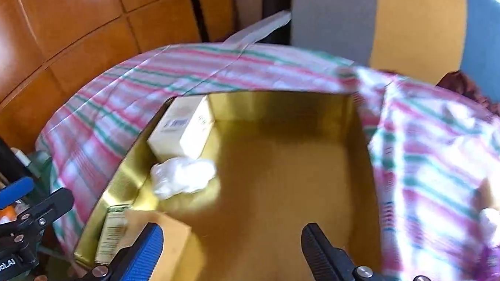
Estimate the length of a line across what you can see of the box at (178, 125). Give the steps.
Actual size ≈ 7.2 cm
Edge pixels: (163, 115), (205, 142)
Size in the image = √((205 − 163)² + (142 − 115)²) = 50 px
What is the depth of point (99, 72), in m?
0.76
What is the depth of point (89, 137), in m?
0.39
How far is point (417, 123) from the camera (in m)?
0.28
